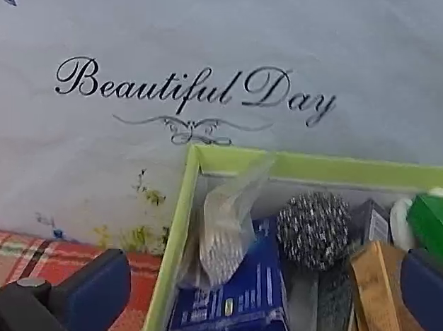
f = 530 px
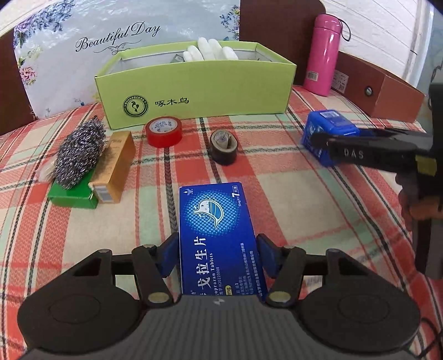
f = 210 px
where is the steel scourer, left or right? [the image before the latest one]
right

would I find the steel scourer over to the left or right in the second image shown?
left

